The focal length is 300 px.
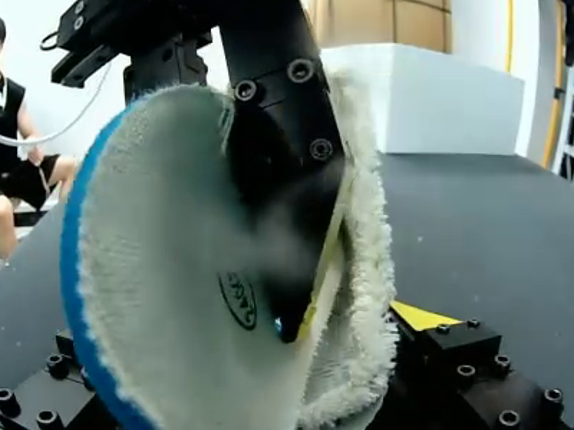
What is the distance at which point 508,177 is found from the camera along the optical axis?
32.4 cm

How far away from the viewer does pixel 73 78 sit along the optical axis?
9.1cm

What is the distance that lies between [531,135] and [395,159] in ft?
6.613

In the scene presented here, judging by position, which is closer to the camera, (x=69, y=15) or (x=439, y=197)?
(x=69, y=15)

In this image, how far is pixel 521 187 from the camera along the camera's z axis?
0.293 m

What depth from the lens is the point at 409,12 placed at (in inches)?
48.36

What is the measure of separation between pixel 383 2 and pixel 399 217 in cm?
149.8

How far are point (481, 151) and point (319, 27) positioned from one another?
1135 mm

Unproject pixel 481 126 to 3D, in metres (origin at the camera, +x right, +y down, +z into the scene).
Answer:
(0.301, -0.131, 0.383)

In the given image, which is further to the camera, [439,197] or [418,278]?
[439,197]

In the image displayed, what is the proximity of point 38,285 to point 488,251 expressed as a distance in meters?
0.291

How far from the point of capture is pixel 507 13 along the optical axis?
912 millimetres

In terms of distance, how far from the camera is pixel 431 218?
0.221 metres

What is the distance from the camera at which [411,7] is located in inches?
47.93

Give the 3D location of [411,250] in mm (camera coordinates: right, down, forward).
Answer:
(80, 23, 182)

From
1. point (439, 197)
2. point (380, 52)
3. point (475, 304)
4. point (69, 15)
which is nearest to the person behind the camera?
point (69, 15)

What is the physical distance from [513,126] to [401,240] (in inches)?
15.87

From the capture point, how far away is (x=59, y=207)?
8.56 inches

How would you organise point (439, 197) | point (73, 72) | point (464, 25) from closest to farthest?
point (73, 72), point (439, 197), point (464, 25)

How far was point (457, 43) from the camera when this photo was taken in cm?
130.5

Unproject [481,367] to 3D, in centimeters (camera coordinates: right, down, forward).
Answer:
(5.1, 4.0, 6.0)

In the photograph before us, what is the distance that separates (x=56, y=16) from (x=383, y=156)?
6.070ft

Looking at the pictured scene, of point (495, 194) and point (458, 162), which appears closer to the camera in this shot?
point (495, 194)
